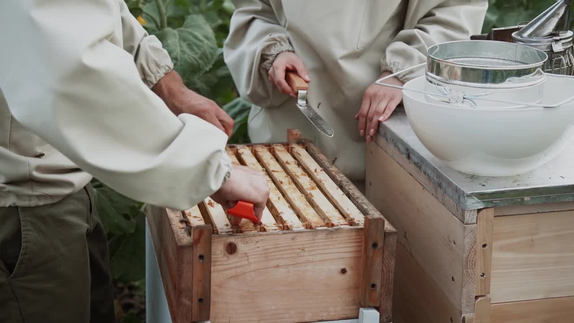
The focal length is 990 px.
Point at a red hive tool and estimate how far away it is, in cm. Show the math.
Position in the image: (243, 211)
Endpoints: (232, 207), (258, 220)
Apparent size = sqrt((258 - 232)**2 + (220 - 207)**2) = 29 px
Physical size ~ 5.7 cm
Depth = focal length * physical size / apparent size = 990 * 5.7 / 29 = 194.6 cm
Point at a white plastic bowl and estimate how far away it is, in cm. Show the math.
Position in the image: (493, 93)
Endpoints: (424, 95), (573, 83)
Apparent size = sqrt((573 - 424)**2 + (95 - 83)**2) = 149 px
Physical size ~ 29.5 cm
Depth = focal length * physical size / apparent size = 990 * 29.5 / 149 = 196.0 cm
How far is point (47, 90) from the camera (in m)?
1.684
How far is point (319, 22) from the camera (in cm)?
244.3
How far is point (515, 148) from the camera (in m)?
1.935
